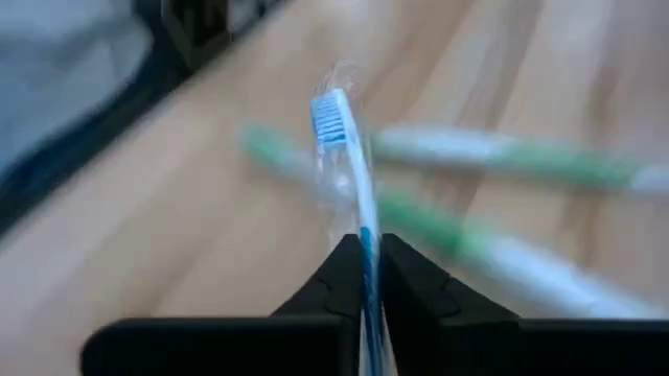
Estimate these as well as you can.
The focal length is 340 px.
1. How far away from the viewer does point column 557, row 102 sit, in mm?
175 mm.
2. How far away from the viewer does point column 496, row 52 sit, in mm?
207 mm.
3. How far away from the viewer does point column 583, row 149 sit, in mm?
155 mm.
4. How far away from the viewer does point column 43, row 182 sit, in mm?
170 mm.
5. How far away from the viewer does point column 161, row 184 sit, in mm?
165 mm.
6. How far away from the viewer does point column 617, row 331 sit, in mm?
34 mm.
